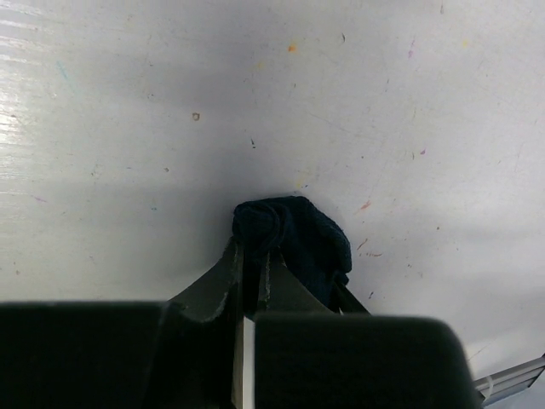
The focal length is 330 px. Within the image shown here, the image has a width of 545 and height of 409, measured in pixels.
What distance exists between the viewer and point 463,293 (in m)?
0.286

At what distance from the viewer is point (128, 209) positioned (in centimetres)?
12.8

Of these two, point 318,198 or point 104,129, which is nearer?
point 104,129

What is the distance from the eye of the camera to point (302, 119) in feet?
0.458

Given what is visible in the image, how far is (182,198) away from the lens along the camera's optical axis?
13.5 cm

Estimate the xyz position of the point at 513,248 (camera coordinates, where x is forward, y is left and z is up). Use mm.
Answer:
(282, -207, -36)

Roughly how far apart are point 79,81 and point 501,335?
47.0 centimetres

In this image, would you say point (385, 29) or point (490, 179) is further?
point (490, 179)

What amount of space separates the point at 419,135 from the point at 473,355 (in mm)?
334

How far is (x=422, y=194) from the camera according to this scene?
0.196m

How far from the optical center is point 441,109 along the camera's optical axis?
0.168 meters

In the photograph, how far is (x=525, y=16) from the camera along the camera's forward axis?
0.527ft

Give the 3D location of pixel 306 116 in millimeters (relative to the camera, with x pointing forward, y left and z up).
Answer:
(139, -15, 38)

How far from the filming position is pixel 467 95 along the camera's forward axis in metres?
0.171

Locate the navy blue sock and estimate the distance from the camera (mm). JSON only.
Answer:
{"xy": [300, 241], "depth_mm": 154}

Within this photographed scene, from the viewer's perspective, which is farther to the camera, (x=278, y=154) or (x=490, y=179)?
(x=490, y=179)

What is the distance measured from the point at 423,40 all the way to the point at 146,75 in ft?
0.383

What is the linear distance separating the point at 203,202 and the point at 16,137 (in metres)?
0.066
